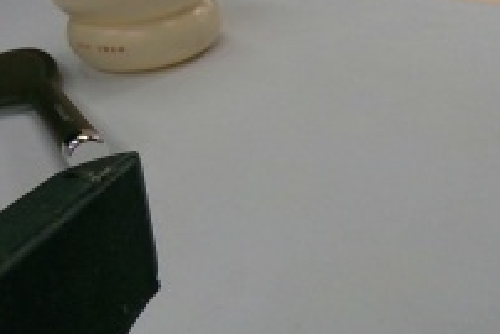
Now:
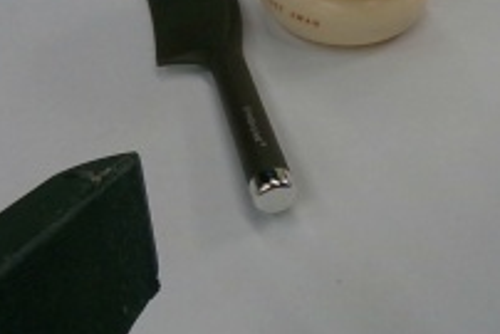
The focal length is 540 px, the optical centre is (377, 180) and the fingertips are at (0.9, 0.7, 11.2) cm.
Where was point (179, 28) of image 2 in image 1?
out of view
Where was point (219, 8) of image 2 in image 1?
[36, 67]
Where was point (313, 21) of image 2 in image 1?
[118, 48]
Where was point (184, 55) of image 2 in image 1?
[2, 99]
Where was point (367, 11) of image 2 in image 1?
[166, 31]
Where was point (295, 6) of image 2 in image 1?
[100, 41]
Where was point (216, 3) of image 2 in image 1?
[33, 65]
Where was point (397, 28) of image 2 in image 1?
[200, 44]
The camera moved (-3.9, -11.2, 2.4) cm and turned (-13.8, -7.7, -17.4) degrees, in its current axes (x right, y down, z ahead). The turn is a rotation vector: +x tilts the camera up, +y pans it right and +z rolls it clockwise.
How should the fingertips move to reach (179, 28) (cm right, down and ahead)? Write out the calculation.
Same point in image 1: out of view, so can't triangulate
Depth ~ 30.2 cm
Right of the camera = (x - centre x) * depth / focal length = (179 - 377) * 30.2 / 540 = -11.1 cm
Down from the camera = (y - centre y) * depth / focal length = (28 - 180) * 30.2 / 540 = -8.5 cm
Offset = (right, down, depth) - fingertips = (-11.1, -8.5, 30.2) - (0.9, 0.7, 11.2) = (-12.0, -9.2, 19.0) cm
Between the fingers? no
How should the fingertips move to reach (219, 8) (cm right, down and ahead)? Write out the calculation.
Same point in image 1: (36, 67)
Lens distortion: small
Without the rotation = (36, 67) rotated by (13.8, 7.7, 17.4) degrees = (170, -157)
Shift in y = -157 - 8 = -165 px
Pixels from centre = -157 - 180 = -337 px
Depth = (focal length * move down - pixels from centre * move ahead) / shift = (540 * (-11.2) - (-337) * 2.4) / (-165) = (-6048 - (-808.8)) / (-165) = -5239.2 / (-165) = 31.8 cm
Right of the camera = (x - centre x) * depth / focal length = (219 - 377) * 31.8 / 540 = -9.3 cm
Down from the camera = (y - centre y) * depth / focal length = (8 - 180) * 31.8 / 540 = -10.1 cm
Offset = (right, down, depth) - fingertips = (-9.3, -10.1, 31.8) - (0.9, 0.7, 11.2) = (-10.2, -10.8, 20.6) cm
Between the fingers? no
